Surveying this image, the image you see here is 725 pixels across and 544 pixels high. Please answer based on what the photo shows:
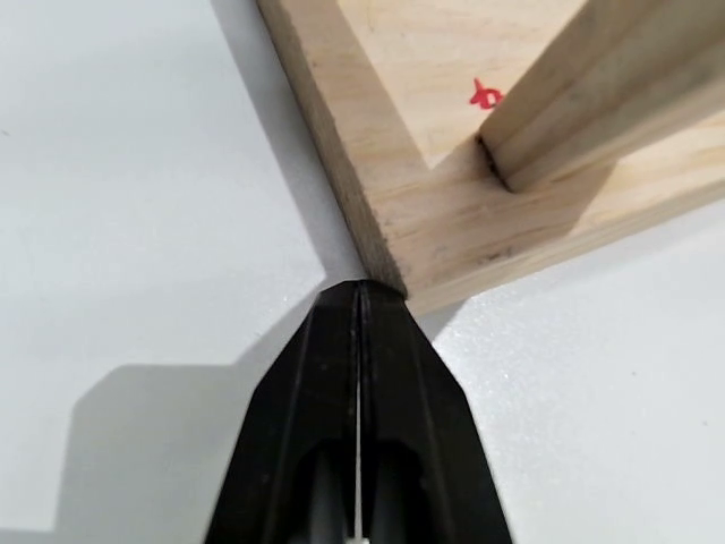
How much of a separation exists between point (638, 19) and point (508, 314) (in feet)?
0.256

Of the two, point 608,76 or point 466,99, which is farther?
point 466,99

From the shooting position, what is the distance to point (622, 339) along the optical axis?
0.117 metres

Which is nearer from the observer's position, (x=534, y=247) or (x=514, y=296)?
(x=534, y=247)

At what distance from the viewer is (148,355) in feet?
0.299

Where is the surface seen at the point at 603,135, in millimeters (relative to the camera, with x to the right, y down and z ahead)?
(49, -29, 69)

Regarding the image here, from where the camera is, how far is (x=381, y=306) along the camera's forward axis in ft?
0.250

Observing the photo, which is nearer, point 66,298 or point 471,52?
point 66,298

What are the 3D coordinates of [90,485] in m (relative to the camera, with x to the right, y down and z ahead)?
(-0.063, 0.048, 0.080)

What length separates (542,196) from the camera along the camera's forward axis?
0.313 feet

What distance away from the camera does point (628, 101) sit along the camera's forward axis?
6.5cm

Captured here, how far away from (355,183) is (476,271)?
0.039 metres

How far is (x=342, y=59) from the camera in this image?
0.337 ft

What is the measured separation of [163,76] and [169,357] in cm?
9.8

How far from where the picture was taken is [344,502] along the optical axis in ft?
0.181

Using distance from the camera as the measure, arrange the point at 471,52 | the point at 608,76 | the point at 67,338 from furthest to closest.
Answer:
1. the point at 471,52
2. the point at 67,338
3. the point at 608,76

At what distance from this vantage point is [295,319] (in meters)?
0.099

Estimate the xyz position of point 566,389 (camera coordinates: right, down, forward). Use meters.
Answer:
(0.065, 0.034, 0.108)

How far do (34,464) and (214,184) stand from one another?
0.282 feet

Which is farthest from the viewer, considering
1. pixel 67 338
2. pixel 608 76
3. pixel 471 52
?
pixel 471 52

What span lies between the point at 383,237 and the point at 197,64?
0.333ft

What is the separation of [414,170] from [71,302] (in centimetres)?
9.9

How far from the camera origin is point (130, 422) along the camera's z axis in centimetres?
8.6
